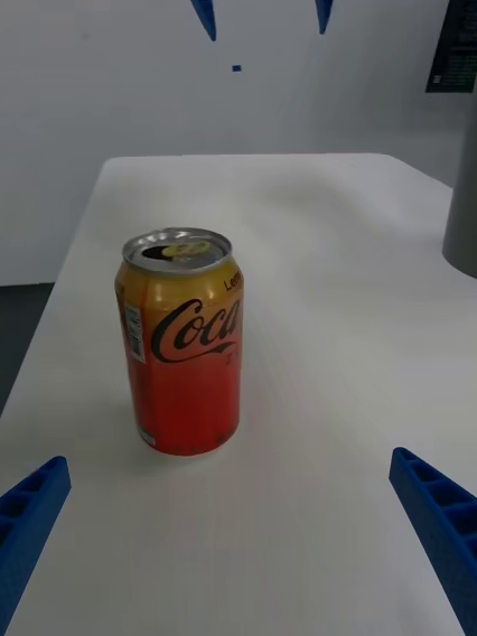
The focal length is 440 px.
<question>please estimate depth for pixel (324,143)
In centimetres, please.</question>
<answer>183.6 centimetres.</answer>
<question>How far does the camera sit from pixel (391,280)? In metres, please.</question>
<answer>0.483 metres.</answer>
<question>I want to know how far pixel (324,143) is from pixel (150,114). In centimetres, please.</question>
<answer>70.3 centimetres.</answer>
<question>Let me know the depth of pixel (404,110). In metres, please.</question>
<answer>1.792 metres.</answer>
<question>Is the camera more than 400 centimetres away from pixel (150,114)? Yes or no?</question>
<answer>No.</answer>
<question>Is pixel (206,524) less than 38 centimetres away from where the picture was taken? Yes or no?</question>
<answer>Yes.</answer>
